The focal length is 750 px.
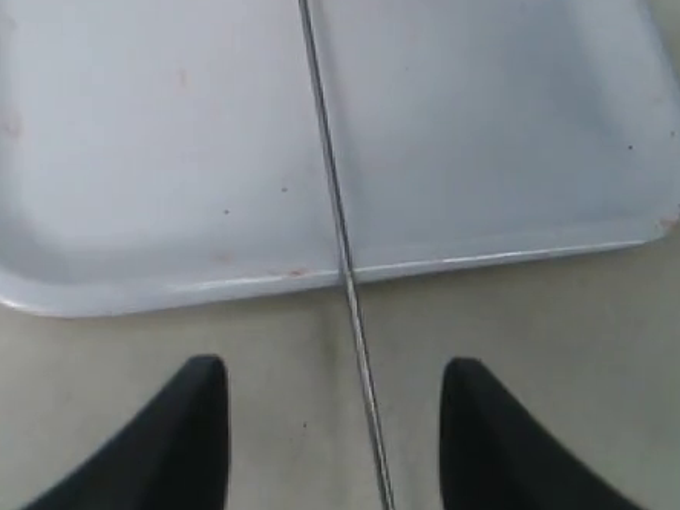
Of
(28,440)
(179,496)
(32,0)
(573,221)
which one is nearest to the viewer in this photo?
(179,496)

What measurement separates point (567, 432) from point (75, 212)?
0.408 feet

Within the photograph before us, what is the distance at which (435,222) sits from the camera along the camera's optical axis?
7.42 inches

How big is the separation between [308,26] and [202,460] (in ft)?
0.43

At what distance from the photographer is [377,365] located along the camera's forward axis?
17.5 centimetres

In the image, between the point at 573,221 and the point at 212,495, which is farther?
the point at 573,221

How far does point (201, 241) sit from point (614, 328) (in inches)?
4.19

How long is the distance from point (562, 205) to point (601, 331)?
0.110 ft

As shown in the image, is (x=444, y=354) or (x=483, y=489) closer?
(x=483, y=489)

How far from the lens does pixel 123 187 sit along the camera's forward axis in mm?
170

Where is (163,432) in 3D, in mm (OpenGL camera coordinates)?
(-21, -21, -91)

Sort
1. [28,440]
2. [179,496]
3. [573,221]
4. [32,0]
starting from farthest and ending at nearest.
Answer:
[573,221] → [32,0] → [28,440] → [179,496]

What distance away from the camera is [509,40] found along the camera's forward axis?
0.21m

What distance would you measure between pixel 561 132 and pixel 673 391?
0.239 feet

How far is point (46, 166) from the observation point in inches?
6.57

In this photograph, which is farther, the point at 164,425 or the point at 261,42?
the point at 261,42

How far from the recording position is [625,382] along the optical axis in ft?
0.63

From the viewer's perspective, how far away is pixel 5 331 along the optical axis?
0.511 ft

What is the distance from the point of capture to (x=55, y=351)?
0.516 ft

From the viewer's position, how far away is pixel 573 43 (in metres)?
0.22

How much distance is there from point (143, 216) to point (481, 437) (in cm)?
10.2

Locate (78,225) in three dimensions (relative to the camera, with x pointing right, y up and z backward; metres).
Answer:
(-0.057, 0.006, -0.165)

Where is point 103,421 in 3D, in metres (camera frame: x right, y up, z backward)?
(-0.048, -0.034, -0.156)
